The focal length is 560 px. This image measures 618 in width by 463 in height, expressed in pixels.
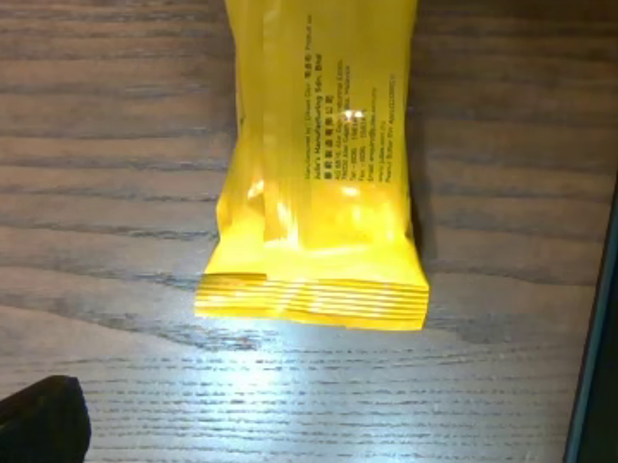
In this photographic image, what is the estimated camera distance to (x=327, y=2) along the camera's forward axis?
12.8 cm

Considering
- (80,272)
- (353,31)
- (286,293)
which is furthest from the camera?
(80,272)

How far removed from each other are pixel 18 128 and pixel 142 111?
3.8cm

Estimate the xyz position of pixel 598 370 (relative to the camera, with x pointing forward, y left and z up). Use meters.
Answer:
(0.171, -0.092, -0.044)

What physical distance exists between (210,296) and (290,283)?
0.023 m

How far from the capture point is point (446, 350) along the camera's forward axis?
0.178 meters

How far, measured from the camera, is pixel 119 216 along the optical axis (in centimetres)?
17.7

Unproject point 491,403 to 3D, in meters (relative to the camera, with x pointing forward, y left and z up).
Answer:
(0.182, -0.060, -0.057)

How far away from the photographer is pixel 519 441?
0.604ft

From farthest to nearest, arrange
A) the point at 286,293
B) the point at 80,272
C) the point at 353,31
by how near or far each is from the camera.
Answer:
the point at 80,272, the point at 286,293, the point at 353,31

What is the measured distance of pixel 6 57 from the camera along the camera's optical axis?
168 mm

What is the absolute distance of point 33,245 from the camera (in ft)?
0.596

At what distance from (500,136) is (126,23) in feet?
0.370

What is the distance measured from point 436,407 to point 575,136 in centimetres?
9.7

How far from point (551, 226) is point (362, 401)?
8.3 centimetres

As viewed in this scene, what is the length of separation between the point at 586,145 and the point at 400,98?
0.065 meters

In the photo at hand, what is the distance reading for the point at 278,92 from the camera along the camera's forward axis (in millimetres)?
134

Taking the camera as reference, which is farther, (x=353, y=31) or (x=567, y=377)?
(x=567, y=377)

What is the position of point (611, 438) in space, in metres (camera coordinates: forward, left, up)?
(0.165, -0.092, -0.063)

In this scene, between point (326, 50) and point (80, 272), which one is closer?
point (326, 50)

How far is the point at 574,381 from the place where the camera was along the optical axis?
17.7cm

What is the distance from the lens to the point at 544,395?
0.587 feet

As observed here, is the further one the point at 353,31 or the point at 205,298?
the point at 205,298
